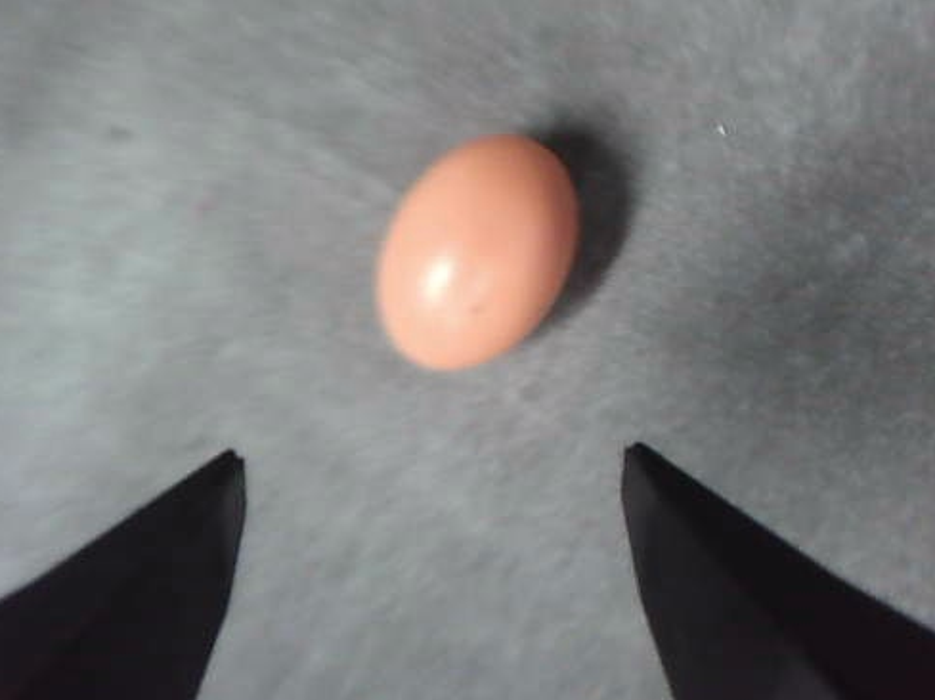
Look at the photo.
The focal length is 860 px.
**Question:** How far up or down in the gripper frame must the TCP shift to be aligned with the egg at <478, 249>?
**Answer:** 0.007 metres up

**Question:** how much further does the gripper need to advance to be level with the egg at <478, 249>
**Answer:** 0.075 metres

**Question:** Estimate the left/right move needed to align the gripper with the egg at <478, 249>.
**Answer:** 0.010 metres right

